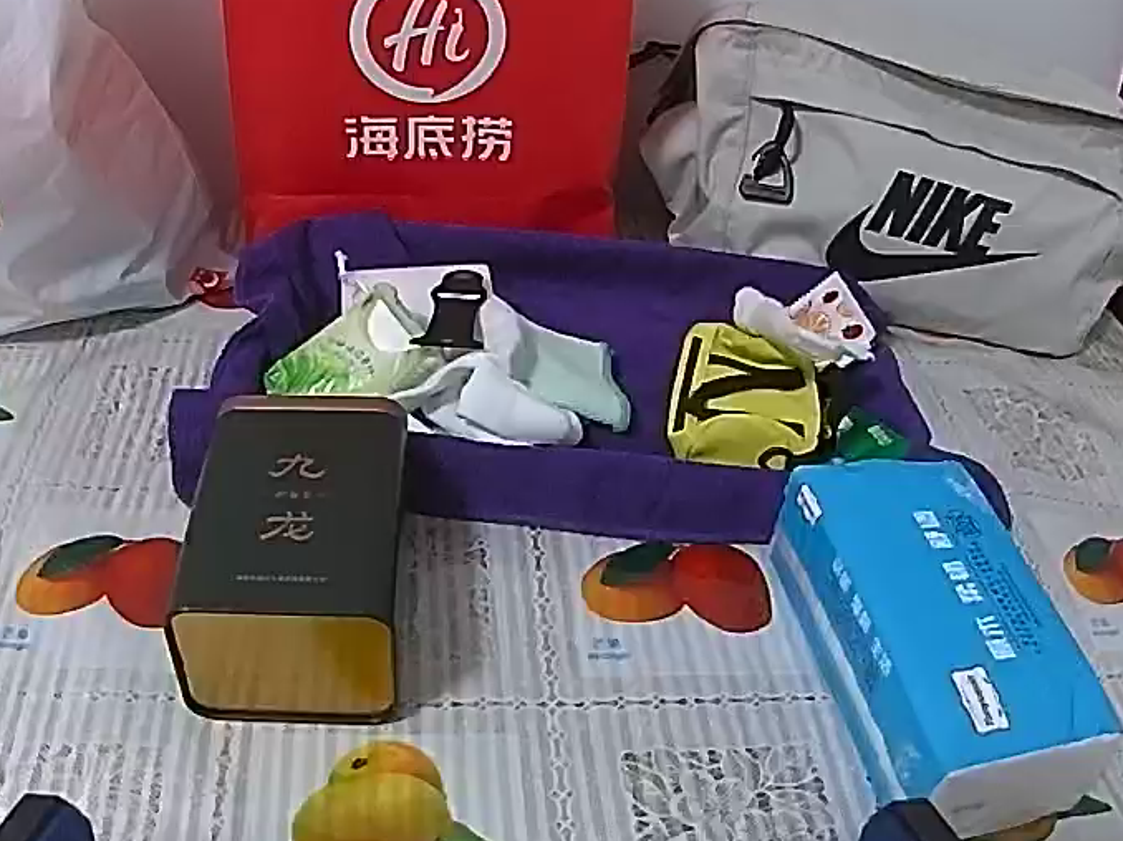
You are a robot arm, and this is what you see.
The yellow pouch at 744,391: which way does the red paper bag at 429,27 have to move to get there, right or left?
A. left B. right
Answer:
B. right
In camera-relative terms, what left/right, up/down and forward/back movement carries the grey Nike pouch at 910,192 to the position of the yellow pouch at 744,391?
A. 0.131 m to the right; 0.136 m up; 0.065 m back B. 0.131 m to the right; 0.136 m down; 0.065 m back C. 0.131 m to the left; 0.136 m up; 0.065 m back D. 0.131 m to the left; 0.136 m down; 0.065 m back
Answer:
D. 0.131 m to the left; 0.136 m down; 0.065 m back
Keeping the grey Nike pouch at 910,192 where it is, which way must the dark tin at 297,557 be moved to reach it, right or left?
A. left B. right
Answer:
B. right
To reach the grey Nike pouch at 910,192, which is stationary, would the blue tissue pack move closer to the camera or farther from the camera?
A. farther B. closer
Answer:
A. farther
